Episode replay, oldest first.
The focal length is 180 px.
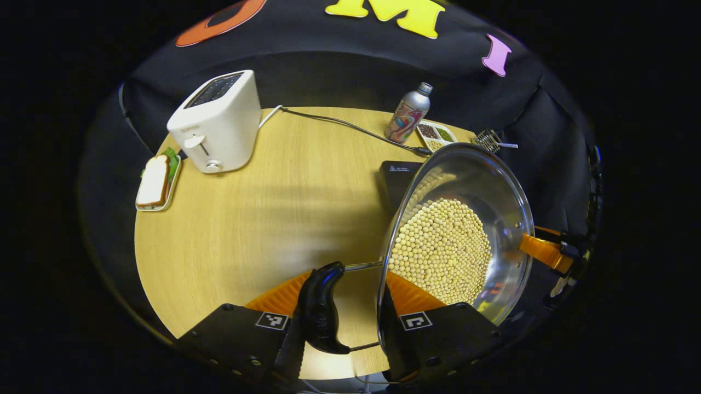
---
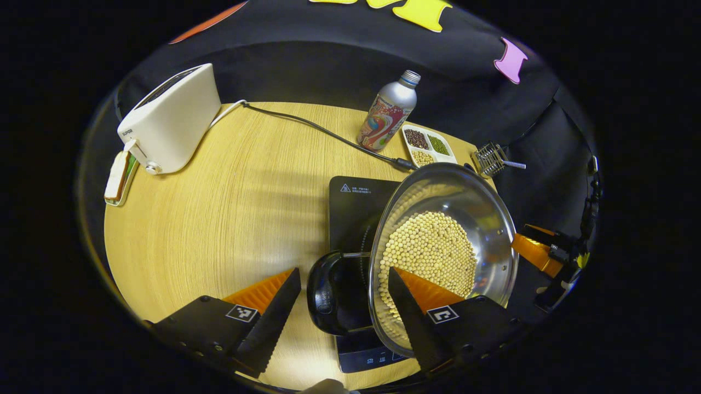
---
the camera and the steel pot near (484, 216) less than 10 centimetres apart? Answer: no
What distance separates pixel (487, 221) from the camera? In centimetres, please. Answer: 21.4 centimetres
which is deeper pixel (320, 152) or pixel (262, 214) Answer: pixel (320, 152)
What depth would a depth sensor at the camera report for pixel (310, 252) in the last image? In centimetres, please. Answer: 22.1 centimetres
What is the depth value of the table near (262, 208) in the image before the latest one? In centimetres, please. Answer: 20.7 centimetres
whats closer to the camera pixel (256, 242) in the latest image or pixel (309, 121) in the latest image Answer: pixel (256, 242) in the latest image
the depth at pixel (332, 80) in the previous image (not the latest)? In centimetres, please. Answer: 29.7 centimetres
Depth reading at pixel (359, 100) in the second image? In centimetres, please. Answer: 35.8 centimetres
